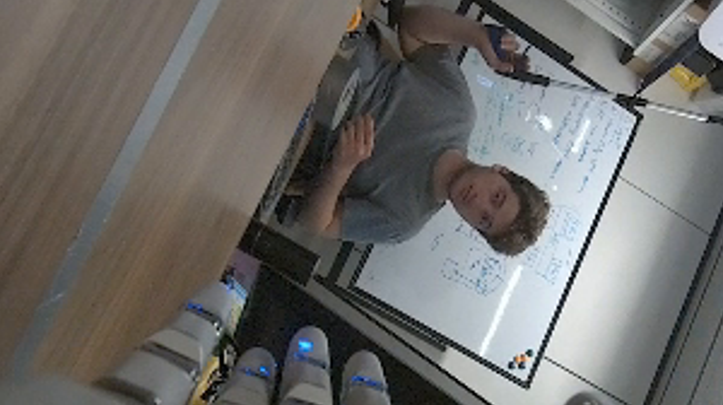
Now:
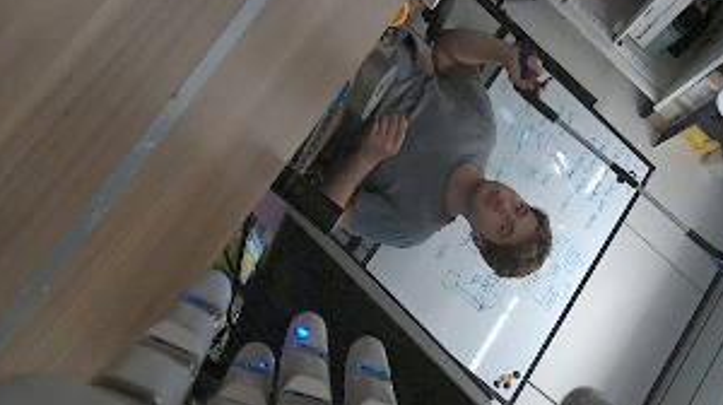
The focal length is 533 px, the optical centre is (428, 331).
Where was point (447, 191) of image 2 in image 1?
[432, 180]
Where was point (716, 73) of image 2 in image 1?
[695, 6]
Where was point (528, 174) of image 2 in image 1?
[514, 146]
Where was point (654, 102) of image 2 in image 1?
[632, 47]
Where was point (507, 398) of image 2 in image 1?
[523, 379]
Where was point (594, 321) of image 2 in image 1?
[600, 284]
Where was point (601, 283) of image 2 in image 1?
[603, 244]
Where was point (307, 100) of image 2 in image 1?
[251, 159]
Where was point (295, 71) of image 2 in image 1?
[227, 140]
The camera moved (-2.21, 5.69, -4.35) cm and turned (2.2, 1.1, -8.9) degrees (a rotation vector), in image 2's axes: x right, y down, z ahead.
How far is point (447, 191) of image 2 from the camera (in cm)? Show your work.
In image 1: (432, 180)
Lens distortion: small, but non-square pixels can throw off triangulation
Estimated depth ≈ 159.3 cm
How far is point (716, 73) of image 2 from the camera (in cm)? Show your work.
In image 1: (695, 6)
Lens distortion: small, but non-square pixels can throw off triangulation
Estimated depth ≈ 221.2 cm
